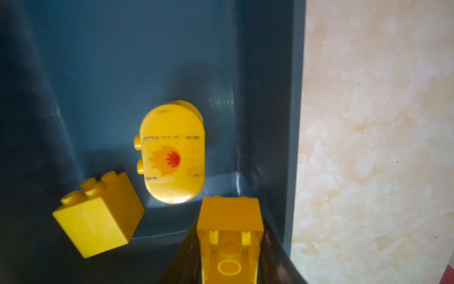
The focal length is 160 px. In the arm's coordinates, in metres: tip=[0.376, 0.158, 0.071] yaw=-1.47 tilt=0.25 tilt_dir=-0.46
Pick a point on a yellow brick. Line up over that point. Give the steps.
Yellow brick: pixel (229, 216)
Where the gripper would land: (227, 227)
Gap right in the picture ≈ 0.000 m
Gap up in the picture ≈ 0.015 m
Picture right, in the arm's axes = (cos(yaw), sin(yaw)) = (cos(-1.47), sin(-1.47)) = (0.101, -0.995)
Picture up, in the arm's axes = (-sin(yaw), cos(yaw)) = (0.995, 0.101)
Move = gap right × picture right + gap up × picture up = 0.000 × (0.101, -0.995) + 0.015 × (0.995, 0.101) = (0.015, 0.002) m
New position = tip + move = (0.376, 0.158) + (0.015, 0.002) = (0.391, 0.160) m
Length of the move = √(0.015² + 0.002²) = 0.015 m
Already lined up (within 0.02 m)? 0.015 < 0.02, so yes
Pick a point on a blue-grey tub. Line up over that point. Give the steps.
Blue-grey tub: pixel (294, 123)
Where the gripper would land: (227, 227)
Gap right in the picture ≈ 0.030 m
Gap up in the picture ≈ 0.059 m
Picture right, in the arm's axes = (cos(yaw), sin(yaw)) = (cos(-1.47), sin(-1.47)) = (0.101, -0.995)
Picture up, in the arm's axes = (-sin(yaw), cos(yaw)) = (0.995, 0.101)
Move = gap right × picture right + gap up × picture up = 0.030 × (0.101, -0.995) + 0.059 × (0.995, 0.101) = (0.062, -0.024) m
New position = tip + move = (0.376, 0.158) + (0.062, -0.024) = (0.438, 0.134) m
Length of the move = √(0.062² + (-0.024)²) = 0.066 m
Already lined up (within 0.02 m)? 0.066 ≥ 0.02, so no
